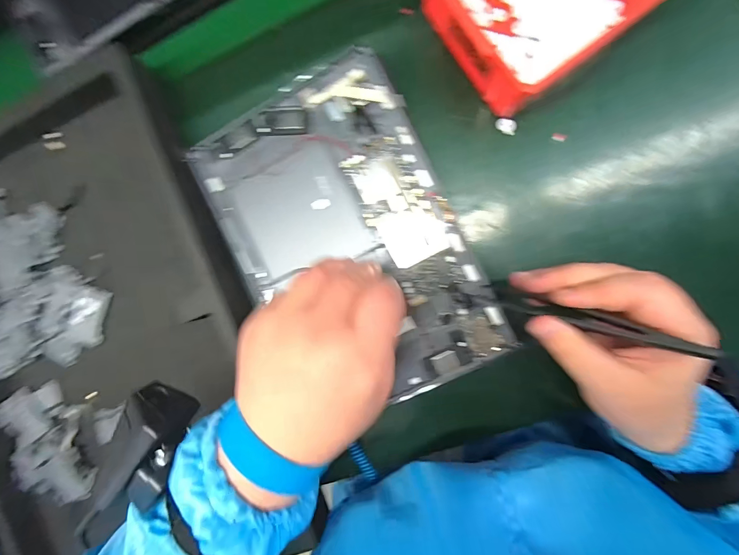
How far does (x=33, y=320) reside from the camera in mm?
315

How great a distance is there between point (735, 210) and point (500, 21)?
22.6 cm

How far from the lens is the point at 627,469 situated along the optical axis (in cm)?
22.4

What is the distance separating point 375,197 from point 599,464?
0.237m

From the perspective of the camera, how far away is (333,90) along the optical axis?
0.270 meters

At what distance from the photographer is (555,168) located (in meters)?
0.277

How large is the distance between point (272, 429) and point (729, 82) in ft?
1.281

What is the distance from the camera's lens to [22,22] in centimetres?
30.9

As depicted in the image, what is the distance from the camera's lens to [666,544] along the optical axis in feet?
0.617

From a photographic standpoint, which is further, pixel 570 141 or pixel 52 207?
pixel 52 207

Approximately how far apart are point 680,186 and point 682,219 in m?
0.025

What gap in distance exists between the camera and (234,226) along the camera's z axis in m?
0.291

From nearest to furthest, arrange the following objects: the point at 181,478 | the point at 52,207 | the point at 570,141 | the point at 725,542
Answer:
the point at 181,478
the point at 725,542
the point at 570,141
the point at 52,207

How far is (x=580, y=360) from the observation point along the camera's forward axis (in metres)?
0.190

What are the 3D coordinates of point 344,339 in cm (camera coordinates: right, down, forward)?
(-1.1, 2.8, 15.9)

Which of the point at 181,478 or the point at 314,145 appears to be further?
the point at 314,145

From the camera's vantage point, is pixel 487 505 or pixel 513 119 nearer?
pixel 487 505

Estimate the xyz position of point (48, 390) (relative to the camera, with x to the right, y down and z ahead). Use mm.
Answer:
(-301, 106, 328)

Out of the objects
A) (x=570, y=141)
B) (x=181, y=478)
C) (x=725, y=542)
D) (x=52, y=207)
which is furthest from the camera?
(x=52, y=207)

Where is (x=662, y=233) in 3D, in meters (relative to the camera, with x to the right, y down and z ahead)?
(0.224, -0.034, 0.267)

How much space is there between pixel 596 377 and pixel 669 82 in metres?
0.238

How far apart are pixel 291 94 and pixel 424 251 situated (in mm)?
161

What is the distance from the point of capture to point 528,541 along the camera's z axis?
196 mm
